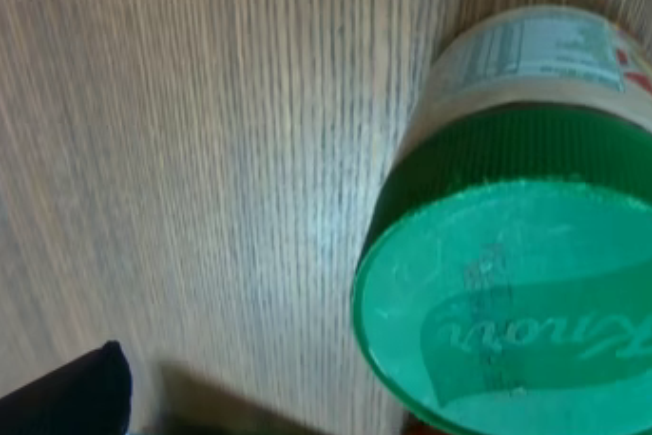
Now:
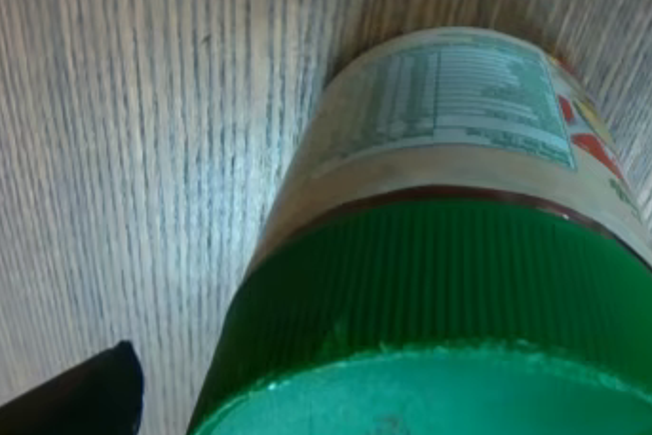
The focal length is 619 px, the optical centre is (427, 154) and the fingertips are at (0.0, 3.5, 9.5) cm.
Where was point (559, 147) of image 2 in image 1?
[612, 78]
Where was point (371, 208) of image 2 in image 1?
[474, 116]
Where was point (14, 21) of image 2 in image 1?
[202, 28]
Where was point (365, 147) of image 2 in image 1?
[468, 85]
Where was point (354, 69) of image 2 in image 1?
[456, 43]
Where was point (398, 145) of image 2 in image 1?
[491, 81]
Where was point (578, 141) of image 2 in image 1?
[629, 77]
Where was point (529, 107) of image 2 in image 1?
[591, 54]
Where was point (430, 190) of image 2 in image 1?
[514, 104]
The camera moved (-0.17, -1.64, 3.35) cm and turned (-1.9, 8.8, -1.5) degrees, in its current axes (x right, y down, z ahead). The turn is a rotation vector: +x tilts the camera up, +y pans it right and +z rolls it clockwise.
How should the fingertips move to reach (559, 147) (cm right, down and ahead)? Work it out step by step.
Match in image 1: (612, 78)
Lens distortion: small
Corrected for the turn = (612, 78) rotated by (1.9, -8.8, 1.5) degrees = (515, 63)
Shift in y = 63 - 147 = -84 px
Pixels from centre = 63 - 154 = -91 px
Depth = (focal length * move down - pixels from centre * move ahead) / shift = (619 * (-1.64) - (-91) * 3.35) / (-84) = (-1015.16 - (-304.85)) / (-84) = -710.31 / (-84) = 8.5 cm
Right of the camera = (x - centre x) * depth / focal length = (559 - 427) * 8.5 / 619 = 1.8 cm
Down from the camera = (y - centre y) * depth / focal length = (147 - 154) * 8.5 / 619 = -0.1 cm
Offset = (right, down, depth) - fingertips = (1.8, -0.1, 8.5) - (0.0, 3.5, 9.5) = (1.8, -3.6, -1.0) cm
Is that point where the fingertips would close? no
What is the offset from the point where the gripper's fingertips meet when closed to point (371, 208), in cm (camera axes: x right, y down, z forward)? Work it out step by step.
Match in image 1: (474, 116)
Lens distortion: small
Corrected for the turn = (474, 116) rotated by (1.9, -8.8, 1.5) degrees = (380, 95)
Shift in y = 95 - 208 = -113 px
Pixels from centre = 95 - 154 = -59 px
Depth = (focal length * move down - pixels from centre * move ahead) / shift = (619 * (-1.64) - (-59) * 3.35) / (-113) = (-1015.16 - (-197.65)) / (-113) = -817.51 / (-113) = 7.2 cm
Right of the camera = (x - centre x) * depth / focal length = (371 - 427) * 7.2 / 619 = -0.7 cm
Down from the camera = (y - centre y) * depth / focal length = (208 - 154) * 7.2 / 619 = 0.6 cm
Offset = (right, down, depth) - fingertips = (-0.7, 0.6, 7.2) - (0.0, 3.5, 9.5) = (-0.7, -2.9, -2.3) cm
Is that point where the fingertips would close? no
